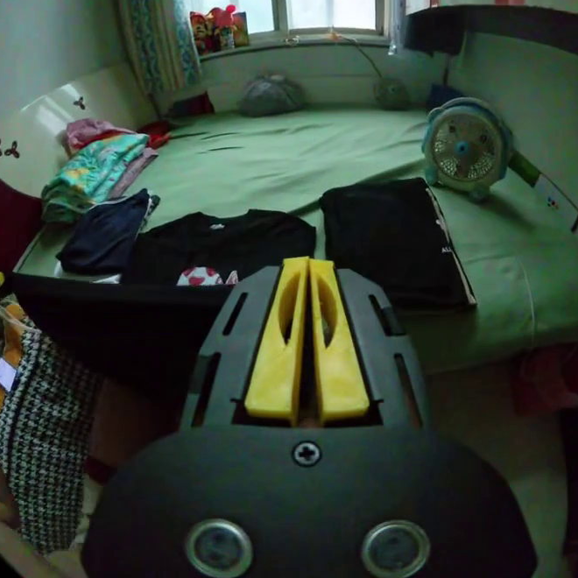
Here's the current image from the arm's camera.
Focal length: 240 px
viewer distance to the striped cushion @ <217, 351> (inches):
Not in view.
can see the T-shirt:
Yes.
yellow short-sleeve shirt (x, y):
Can't see any yellow short-sleeve shirt.
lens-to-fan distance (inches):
20.6
